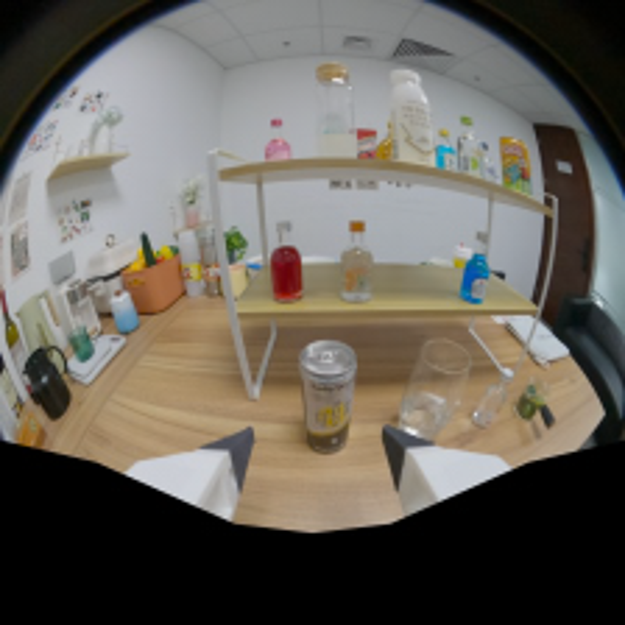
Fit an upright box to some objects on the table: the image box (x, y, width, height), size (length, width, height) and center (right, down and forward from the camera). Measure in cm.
1. silver beverage can: [299, 340, 58, 115], [5.2, 5.1, 14.5], [1.5, 10.9, 25.8] cm
2. clear drinking glass: [399, 338, 73, 103], [7.0, 6.5, 13.5], [14.6, 10.8, 26.0] cm

